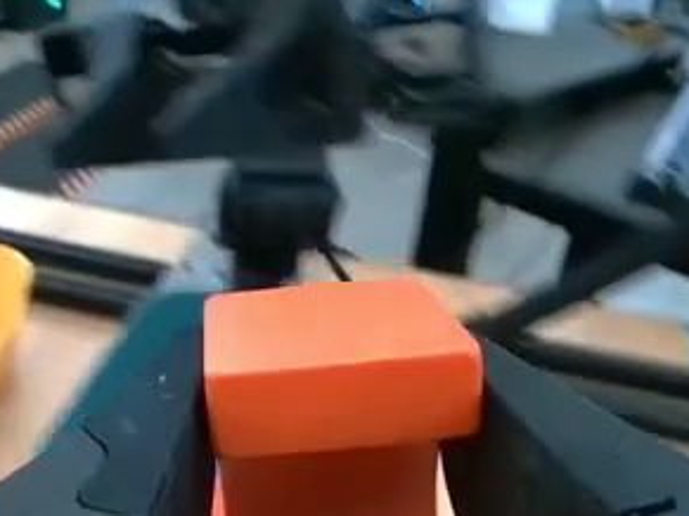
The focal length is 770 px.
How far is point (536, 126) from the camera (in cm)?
87.9
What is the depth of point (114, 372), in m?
0.448
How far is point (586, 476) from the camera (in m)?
0.065
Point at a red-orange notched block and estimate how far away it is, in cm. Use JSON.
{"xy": [344, 363], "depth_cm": 8.1}
